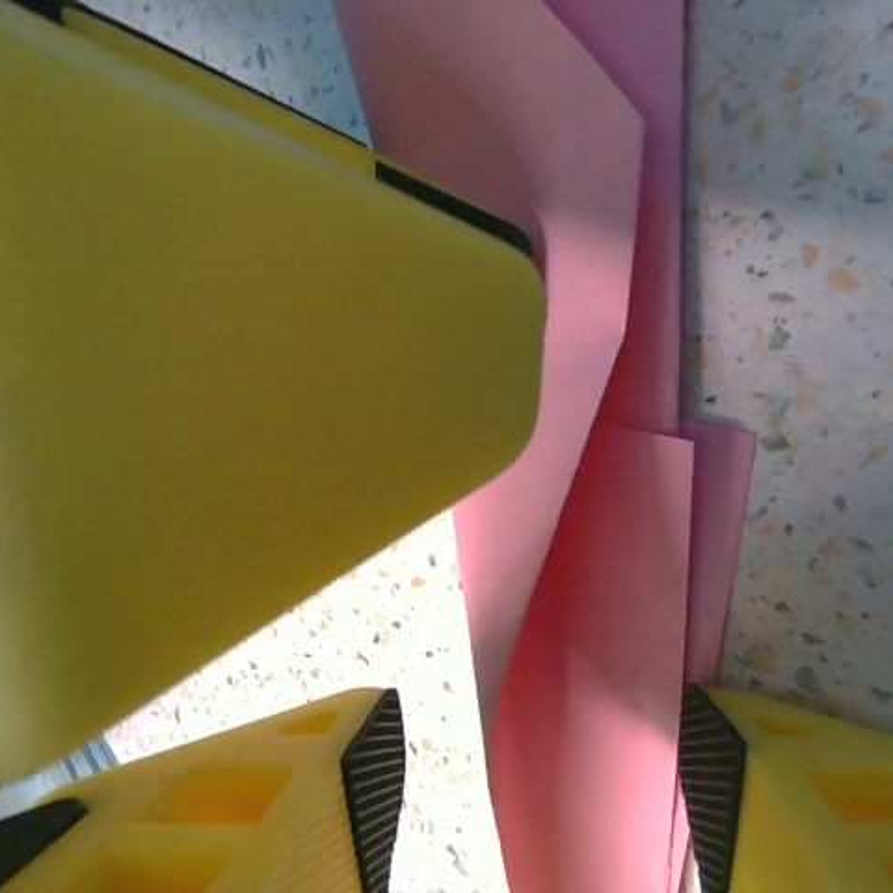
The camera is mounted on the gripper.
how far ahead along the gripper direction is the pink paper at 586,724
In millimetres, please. About 10 millimetres.
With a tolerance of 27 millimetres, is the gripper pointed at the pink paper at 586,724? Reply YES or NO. YES.
